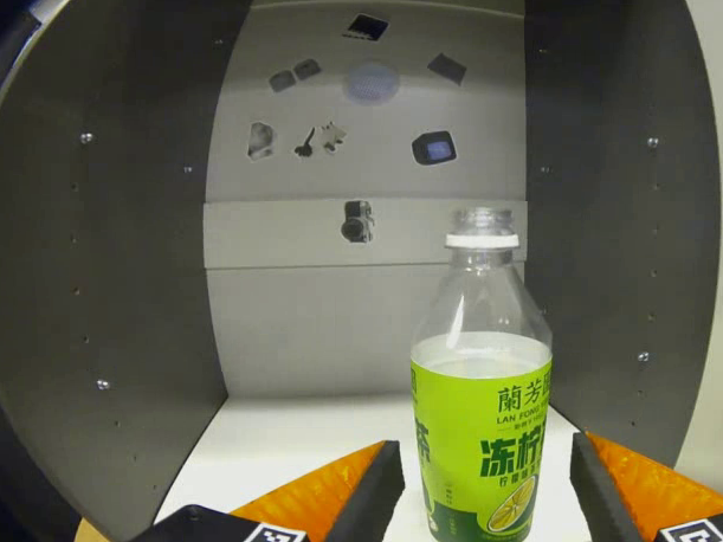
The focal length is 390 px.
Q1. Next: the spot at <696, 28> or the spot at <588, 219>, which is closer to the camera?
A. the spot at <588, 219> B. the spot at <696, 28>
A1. B

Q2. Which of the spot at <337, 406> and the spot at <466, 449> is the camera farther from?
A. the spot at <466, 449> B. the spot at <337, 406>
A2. B

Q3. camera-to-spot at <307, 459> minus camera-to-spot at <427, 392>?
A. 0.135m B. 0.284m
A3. A

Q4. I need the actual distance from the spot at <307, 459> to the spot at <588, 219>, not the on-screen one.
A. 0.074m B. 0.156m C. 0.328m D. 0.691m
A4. C

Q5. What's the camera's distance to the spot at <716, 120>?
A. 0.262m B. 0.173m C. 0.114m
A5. C

